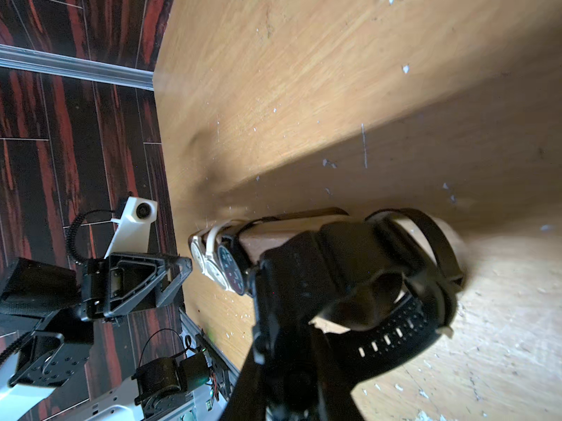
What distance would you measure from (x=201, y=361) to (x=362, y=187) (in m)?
0.538

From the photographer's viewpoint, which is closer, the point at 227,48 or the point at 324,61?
the point at 324,61

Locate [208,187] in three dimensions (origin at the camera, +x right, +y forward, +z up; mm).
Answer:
(-137, 450, 41)

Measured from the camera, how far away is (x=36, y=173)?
627 mm

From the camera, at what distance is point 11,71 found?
61.1 centimetres

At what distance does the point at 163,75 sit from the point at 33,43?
0.303m

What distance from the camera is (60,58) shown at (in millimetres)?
636

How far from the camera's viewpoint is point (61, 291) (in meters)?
0.284

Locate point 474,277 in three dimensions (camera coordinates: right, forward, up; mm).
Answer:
(107, 131, -35)

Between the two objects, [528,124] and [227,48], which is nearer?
[528,124]

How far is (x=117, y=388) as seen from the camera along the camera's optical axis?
1.457ft

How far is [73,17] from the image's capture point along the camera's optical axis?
0.525 m

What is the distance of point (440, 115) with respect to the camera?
5.28 inches

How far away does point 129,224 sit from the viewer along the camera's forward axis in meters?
0.300

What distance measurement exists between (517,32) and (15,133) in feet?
3.097

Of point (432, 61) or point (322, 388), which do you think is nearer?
point (322, 388)

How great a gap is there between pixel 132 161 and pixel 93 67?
0.261m
